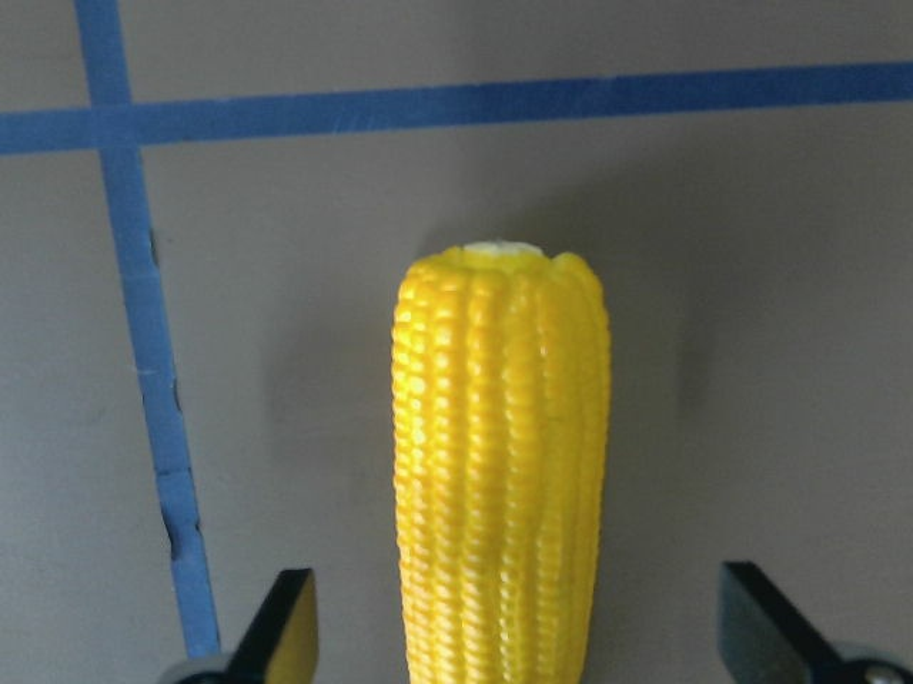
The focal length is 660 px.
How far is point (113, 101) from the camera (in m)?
0.162
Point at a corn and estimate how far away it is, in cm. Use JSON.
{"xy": [500, 324], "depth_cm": 13.9}
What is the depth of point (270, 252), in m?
0.173
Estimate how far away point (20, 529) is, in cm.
18.6
